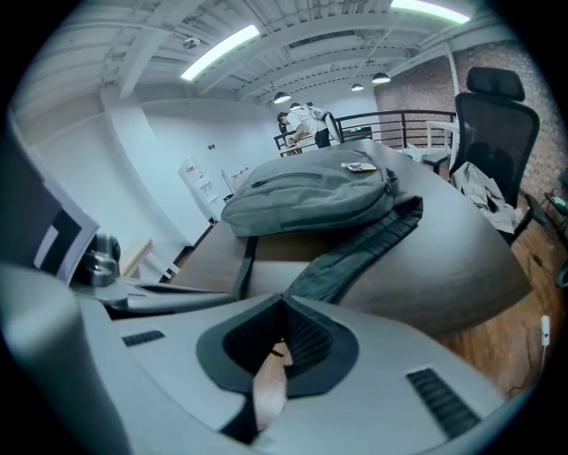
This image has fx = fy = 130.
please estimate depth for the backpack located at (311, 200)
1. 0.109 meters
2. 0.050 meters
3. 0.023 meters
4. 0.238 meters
4. 0.238 meters
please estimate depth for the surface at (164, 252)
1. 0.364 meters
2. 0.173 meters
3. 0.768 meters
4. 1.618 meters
4. 1.618 meters
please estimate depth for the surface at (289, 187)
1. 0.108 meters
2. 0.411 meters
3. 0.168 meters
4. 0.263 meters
4. 0.263 meters
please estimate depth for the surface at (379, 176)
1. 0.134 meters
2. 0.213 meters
2. 0.213 meters
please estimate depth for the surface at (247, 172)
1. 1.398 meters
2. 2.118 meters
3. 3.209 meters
3. 3.209 meters
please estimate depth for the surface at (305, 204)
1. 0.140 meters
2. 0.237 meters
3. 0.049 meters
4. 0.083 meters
2. 0.237 meters
